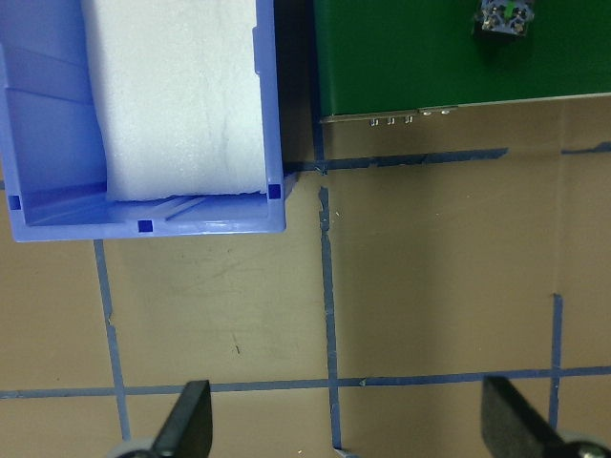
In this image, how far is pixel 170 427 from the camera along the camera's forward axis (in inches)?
4.56

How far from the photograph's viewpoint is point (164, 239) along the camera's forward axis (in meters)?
0.465

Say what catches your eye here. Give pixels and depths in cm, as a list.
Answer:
- blue bin (144, 226): 31.9 cm
- button (502, 16): 34.5 cm
- taped desk (431, 266): 46.1 cm
- green belt (410, 56): 35.4 cm

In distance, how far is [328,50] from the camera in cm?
35.6

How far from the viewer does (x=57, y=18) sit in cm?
36.5

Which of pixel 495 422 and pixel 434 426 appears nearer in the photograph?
pixel 495 422

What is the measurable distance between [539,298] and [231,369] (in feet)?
1.114

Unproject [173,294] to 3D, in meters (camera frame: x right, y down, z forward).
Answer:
(-0.145, 0.068, 0.477)

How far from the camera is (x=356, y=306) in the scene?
472 mm

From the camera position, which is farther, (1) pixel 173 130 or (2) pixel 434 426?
(2) pixel 434 426

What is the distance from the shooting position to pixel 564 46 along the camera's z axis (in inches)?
13.77

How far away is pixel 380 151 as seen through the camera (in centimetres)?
44.0

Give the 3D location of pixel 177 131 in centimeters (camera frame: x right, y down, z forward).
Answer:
(-12.1, -9.2, 41.0)

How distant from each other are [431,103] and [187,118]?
0.216m

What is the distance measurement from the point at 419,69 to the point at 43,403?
0.535 meters

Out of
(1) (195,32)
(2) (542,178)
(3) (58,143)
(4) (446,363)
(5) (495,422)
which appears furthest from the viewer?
(4) (446,363)

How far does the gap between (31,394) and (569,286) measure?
606 mm

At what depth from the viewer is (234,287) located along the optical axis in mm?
473
